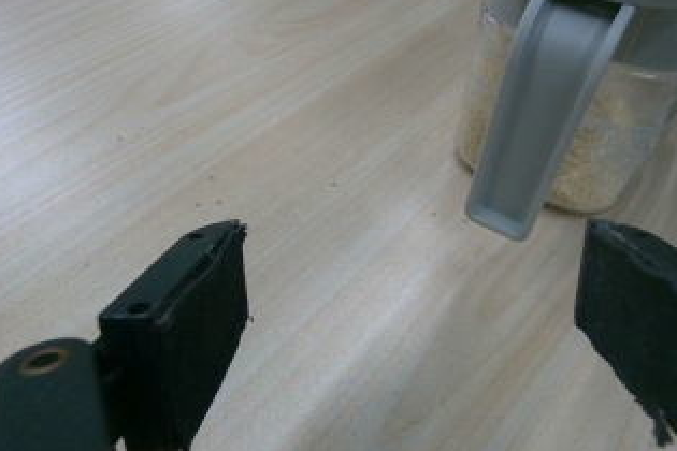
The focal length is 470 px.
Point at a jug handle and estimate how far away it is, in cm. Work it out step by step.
Location: (570, 28)
Edge pixels: (501, 90), (577, 125)
Apparent size = sqrt((577 - 501)^2 + (125 - 90)^2) = 84 px
Real size: about 2.1 cm
Distance from the camera = focal length * real size / apparent size = 470 * 2.1 / 84 = 11.8 cm
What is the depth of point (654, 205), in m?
0.19
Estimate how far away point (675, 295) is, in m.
0.07
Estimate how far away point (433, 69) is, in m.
0.24
